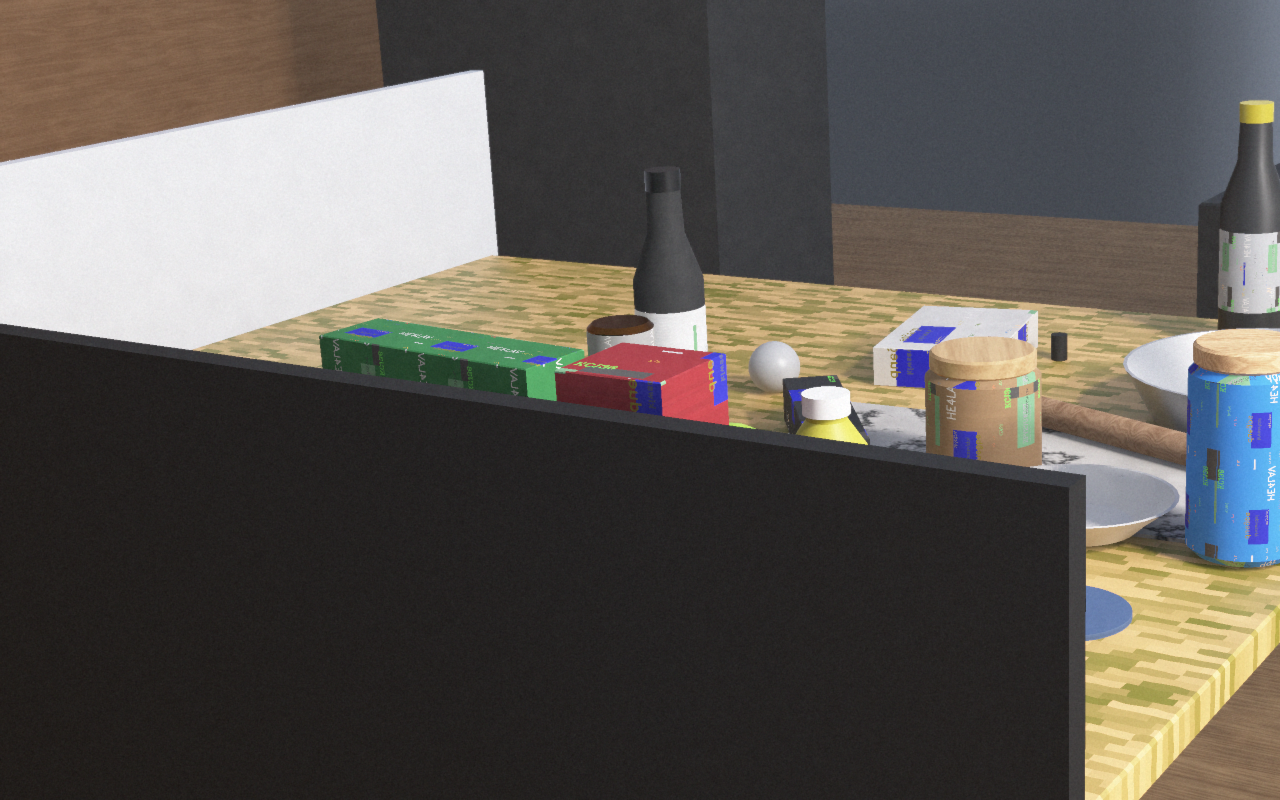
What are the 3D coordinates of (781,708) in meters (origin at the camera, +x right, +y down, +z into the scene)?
(0.075, 0.164, 1.038)

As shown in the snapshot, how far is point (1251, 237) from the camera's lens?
1788mm

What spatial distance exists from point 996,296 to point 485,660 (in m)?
4.306

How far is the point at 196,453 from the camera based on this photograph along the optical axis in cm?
126.2

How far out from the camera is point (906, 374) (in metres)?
1.778

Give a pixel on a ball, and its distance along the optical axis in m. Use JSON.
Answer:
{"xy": [773, 366], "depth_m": 1.764}

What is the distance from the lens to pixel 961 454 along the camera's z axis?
4.814 ft

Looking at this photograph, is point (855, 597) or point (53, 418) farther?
point (53, 418)

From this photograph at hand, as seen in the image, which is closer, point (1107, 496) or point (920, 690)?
point (920, 690)

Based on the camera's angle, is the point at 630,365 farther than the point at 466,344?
No

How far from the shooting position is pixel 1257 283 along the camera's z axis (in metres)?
1.799

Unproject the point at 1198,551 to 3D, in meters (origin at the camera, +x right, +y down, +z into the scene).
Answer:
(0.377, 0.102, 1.317)

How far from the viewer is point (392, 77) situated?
4049 mm

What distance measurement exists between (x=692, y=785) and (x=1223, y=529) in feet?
1.426

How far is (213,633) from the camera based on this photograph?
1300 mm

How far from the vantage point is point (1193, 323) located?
76.52 inches

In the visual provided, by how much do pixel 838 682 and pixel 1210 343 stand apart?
0.434m

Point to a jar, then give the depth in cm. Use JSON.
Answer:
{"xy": [984, 400], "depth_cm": 144.9}

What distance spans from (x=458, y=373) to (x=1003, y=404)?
0.410 m
